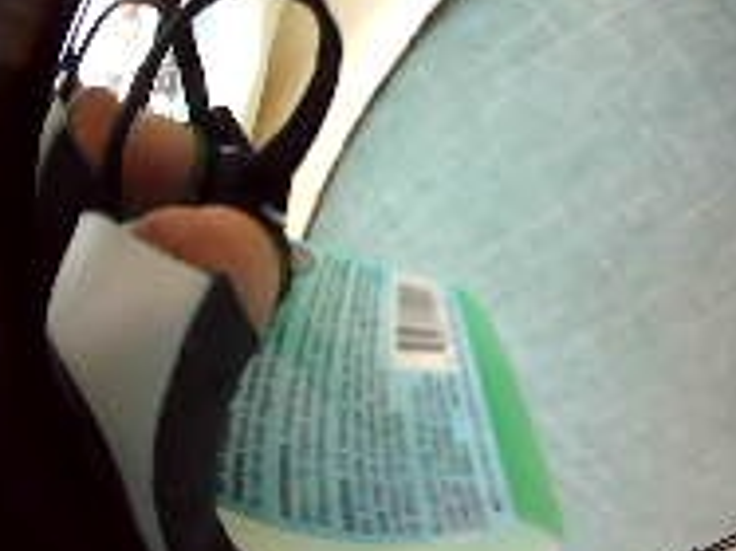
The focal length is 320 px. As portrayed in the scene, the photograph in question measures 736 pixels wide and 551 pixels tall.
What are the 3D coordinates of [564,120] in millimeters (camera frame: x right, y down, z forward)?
(74, -62, 100)

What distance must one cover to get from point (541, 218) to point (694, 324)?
90 millimetres

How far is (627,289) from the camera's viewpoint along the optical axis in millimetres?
106

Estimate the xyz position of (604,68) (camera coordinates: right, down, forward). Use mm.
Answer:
(84, -81, 82)

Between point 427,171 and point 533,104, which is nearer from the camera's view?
point 533,104

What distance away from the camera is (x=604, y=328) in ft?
0.388

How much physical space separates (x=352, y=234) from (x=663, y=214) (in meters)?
0.164

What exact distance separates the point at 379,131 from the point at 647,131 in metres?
0.130

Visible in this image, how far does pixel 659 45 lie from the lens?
63 mm

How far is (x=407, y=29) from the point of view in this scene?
127mm

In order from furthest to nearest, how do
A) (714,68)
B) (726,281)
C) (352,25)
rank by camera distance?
1. (352,25)
2. (726,281)
3. (714,68)

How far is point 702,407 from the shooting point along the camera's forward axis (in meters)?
0.097

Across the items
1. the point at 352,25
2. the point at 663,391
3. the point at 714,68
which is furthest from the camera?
the point at 352,25

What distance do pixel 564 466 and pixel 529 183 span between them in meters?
0.180

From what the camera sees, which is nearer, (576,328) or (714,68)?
(714,68)

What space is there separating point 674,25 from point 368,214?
0.586 feet

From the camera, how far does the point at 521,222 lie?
127 millimetres

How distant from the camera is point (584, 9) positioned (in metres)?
0.078

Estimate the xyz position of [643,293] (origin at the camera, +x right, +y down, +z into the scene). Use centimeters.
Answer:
(11.2, 1.4, 10.2)

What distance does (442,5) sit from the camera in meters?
0.119

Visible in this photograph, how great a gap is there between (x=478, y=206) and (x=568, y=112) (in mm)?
59

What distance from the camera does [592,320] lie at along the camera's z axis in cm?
12.1

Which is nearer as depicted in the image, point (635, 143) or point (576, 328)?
point (635, 143)
